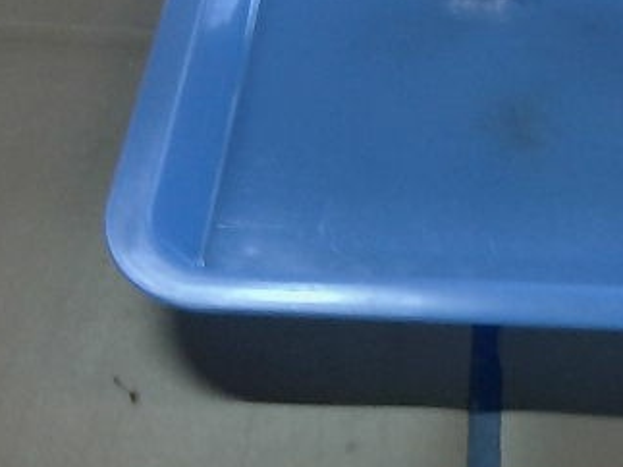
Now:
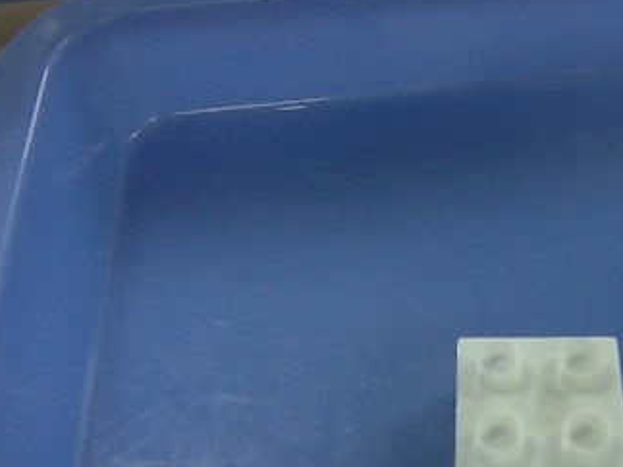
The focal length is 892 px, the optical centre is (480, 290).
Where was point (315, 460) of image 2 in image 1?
out of view
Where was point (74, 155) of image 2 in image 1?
out of view
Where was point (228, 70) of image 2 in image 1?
out of view
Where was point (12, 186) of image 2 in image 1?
out of view
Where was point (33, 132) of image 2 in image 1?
out of view
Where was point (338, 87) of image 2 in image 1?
out of view
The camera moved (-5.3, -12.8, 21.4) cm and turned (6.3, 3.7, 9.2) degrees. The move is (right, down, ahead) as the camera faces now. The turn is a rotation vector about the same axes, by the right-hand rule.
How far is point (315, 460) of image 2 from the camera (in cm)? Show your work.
Match in image 1: out of view, so can't triangulate
Depth ≈ 18.4 cm
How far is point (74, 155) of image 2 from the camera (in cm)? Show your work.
Match in image 1: out of view, so can't triangulate
Depth ≈ 22.4 cm
